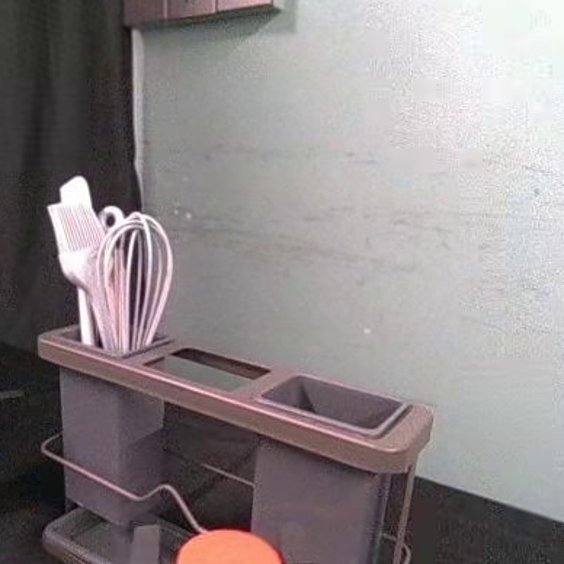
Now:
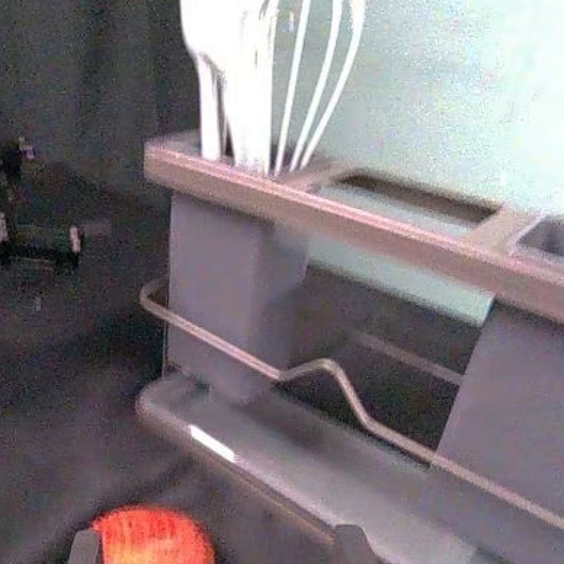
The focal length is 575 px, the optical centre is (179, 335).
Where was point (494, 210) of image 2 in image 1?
[270, 370]
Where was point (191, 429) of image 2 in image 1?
[86, 552]
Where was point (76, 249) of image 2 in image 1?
out of view
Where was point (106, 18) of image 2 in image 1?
[38, 214]
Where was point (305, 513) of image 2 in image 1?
out of view
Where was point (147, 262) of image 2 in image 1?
hidden
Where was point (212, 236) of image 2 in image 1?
[90, 397]
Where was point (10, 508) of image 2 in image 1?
out of view
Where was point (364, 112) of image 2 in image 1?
[253, 282]
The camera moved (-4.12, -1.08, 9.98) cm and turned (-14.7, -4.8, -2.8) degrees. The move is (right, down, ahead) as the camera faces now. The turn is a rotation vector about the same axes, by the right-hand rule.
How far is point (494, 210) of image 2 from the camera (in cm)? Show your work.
In image 1: (270, 370)
Lens distortion: small
Corrected for the turn = (270, 370) rotated by (14.7, 4.8, 2.8) degrees = (324, 226)
Parallax in x = 324 - 494 = -170 px
Pixels from centre = 324 - 179 = 145 px
Depth = (focal length * move right - pixels from centre * move ahead) / parallax = (575 * (-4.12) - 145 * 9.98) / (-170) = (-2369 - 1447.1) / (-170) = -3816.1 / (-170) = 22.4 cm
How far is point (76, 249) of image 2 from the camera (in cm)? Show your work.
In image 1: out of view, so can't triangulate
Estimated depth: about 33.7 cm
